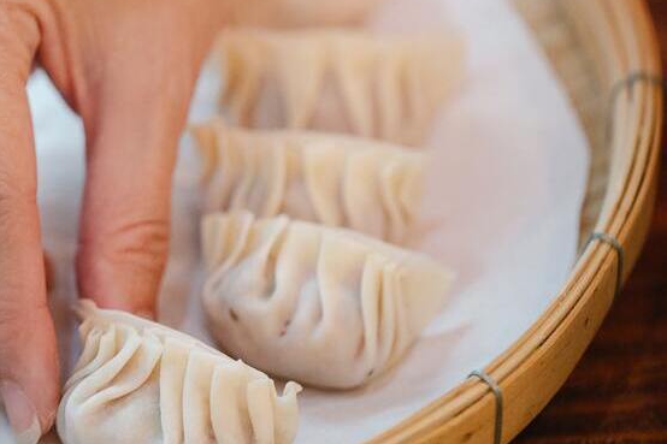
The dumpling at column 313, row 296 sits 42.1 centimetres from the camera.
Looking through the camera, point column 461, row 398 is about 37.5 centimetres away.
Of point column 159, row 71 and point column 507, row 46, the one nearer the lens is point column 159, row 71.
